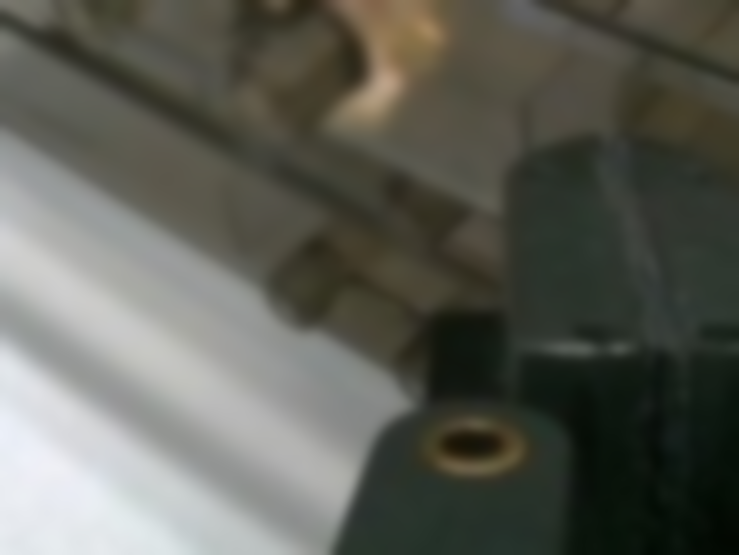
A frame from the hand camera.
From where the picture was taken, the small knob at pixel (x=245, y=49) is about 5 in away.
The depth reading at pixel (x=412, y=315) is 7 in.
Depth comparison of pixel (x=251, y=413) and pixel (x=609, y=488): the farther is pixel (x=251, y=413).
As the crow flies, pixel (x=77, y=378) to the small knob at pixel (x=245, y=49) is 4 in.
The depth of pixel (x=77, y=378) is 8 in.
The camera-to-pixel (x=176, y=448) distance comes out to 8 in.
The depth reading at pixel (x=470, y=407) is 3 in.
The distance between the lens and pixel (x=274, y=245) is 8 in.
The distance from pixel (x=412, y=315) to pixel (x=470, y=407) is 4 in.
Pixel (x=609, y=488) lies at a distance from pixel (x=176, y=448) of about 5 in.
